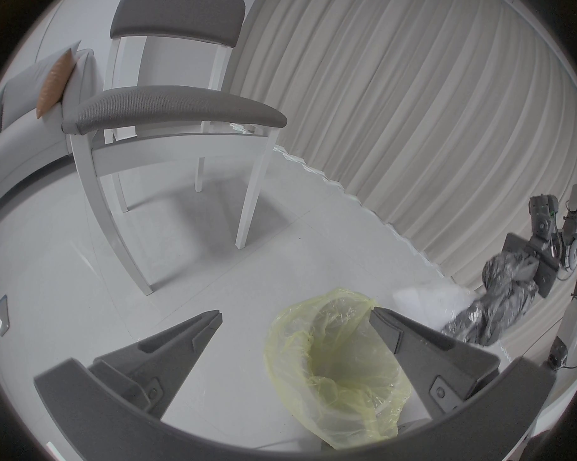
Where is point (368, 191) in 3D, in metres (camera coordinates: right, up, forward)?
(0.639, 0.311, 1.199)

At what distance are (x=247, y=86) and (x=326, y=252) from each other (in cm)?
179.4

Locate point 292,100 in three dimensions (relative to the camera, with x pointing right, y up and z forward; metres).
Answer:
(0.033, 1.145, 1.198)

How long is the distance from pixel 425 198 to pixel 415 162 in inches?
11.17

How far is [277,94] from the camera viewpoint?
1.231 metres

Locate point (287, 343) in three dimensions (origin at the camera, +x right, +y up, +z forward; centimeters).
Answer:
(-0.2, -15.9, 20.1)

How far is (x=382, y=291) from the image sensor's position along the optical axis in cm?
68.1

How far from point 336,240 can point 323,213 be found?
0.213 m

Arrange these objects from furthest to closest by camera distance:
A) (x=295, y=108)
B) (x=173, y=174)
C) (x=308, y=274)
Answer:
(x=295, y=108)
(x=173, y=174)
(x=308, y=274)

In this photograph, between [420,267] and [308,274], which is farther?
[420,267]

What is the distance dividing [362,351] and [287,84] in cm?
180.7

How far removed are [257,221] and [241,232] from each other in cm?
19.1

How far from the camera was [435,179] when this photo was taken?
897mm

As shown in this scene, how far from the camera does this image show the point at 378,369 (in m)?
0.242

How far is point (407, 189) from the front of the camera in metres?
1.008

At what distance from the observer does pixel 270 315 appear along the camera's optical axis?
0.448 metres

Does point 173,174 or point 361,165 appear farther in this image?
point 361,165

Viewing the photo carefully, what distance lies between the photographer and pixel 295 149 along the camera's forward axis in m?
1.388

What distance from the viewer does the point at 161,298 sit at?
356mm

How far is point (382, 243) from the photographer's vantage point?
0.978 metres

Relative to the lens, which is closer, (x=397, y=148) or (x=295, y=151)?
(x=397, y=148)

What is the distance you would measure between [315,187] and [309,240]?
1.889 feet

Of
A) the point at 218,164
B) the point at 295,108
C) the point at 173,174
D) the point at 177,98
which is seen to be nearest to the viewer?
the point at 177,98
